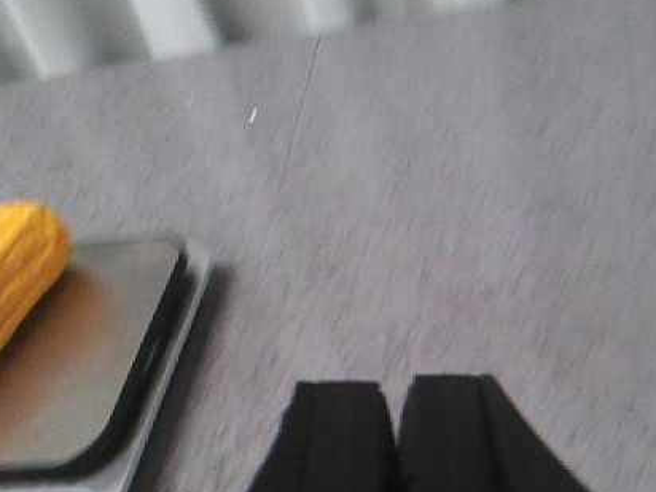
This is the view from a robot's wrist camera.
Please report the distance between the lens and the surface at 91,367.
35.1 cm

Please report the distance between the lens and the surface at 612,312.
34.7 cm

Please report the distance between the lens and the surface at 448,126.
50.2 cm

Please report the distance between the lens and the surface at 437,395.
10.3 cm

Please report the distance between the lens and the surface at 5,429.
33.5 cm

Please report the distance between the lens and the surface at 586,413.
31.2 cm

